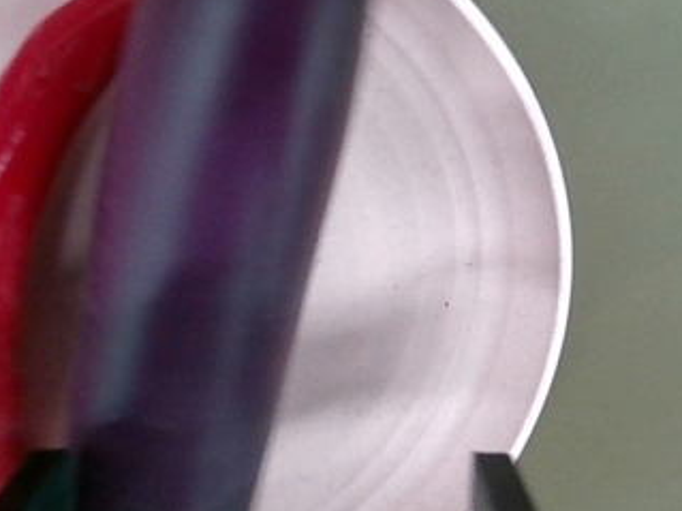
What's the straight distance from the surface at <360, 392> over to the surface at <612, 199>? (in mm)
~83 millimeters.
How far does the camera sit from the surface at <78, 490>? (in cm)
~15.6 centimeters.
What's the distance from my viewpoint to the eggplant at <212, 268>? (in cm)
~14.2 centimeters.
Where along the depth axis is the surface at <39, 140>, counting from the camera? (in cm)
~14.5 centimeters.
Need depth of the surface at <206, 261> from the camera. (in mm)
~142 millimeters.
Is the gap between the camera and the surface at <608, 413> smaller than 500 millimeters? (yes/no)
Yes.
